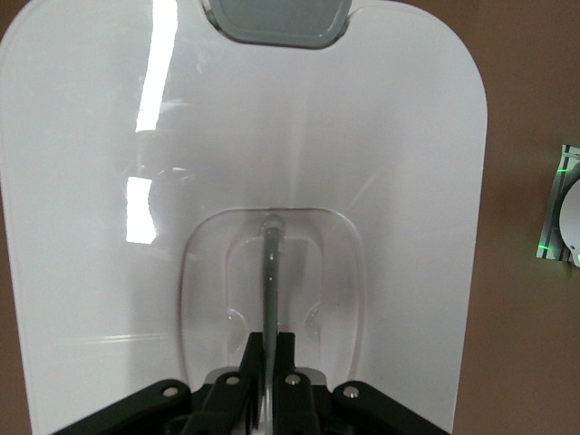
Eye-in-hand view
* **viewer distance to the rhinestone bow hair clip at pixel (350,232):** Not in this picture.
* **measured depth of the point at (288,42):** 0.195 m.
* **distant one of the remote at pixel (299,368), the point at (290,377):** Remote not visible.
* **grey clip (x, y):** (275,17)
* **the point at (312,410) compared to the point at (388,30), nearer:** The point at (312,410).
